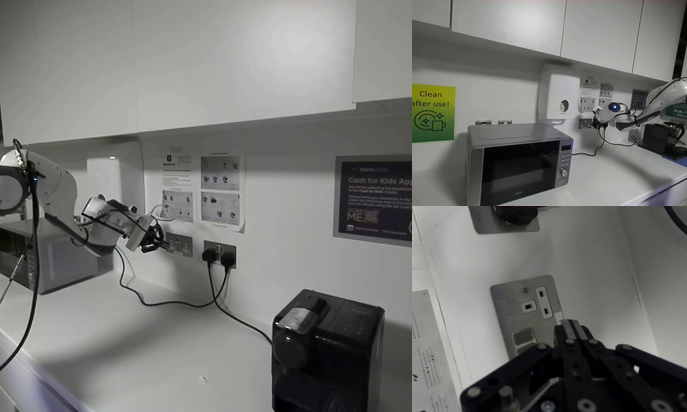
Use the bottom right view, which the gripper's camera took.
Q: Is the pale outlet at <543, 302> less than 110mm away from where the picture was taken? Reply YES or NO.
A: NO.
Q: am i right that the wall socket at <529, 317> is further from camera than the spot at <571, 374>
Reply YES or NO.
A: YES.
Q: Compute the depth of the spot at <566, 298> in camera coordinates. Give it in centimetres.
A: About 26.4cm.
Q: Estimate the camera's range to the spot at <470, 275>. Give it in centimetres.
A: About 20.2cm.
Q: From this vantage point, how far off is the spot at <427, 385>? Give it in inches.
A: About 6.6in.
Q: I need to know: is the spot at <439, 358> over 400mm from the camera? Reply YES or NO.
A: NO.
